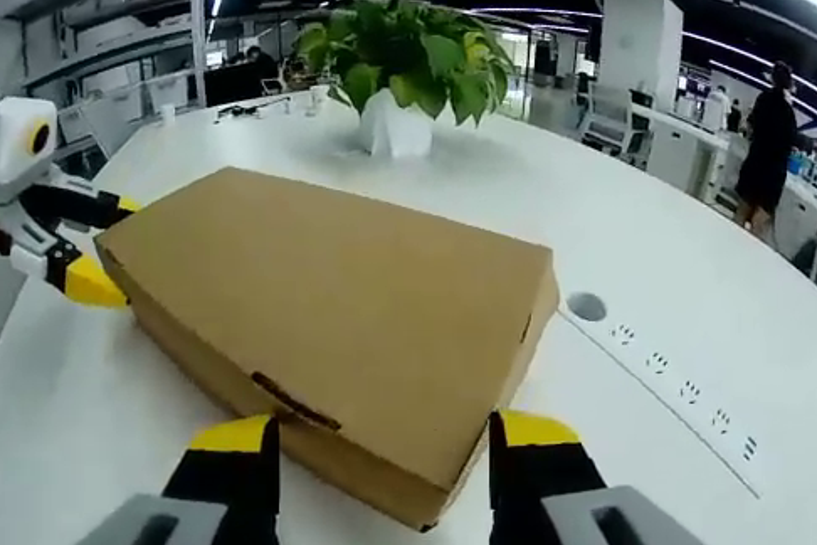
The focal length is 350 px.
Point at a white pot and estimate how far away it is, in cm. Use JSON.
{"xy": [392, 130], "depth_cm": 58.5}
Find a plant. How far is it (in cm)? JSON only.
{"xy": [422, 51], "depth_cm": 46.1}
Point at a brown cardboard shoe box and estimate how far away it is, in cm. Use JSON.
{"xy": [382, 323], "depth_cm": 14.3}
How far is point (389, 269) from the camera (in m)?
0.173
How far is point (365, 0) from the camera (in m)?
0.424
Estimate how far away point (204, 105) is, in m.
1.805
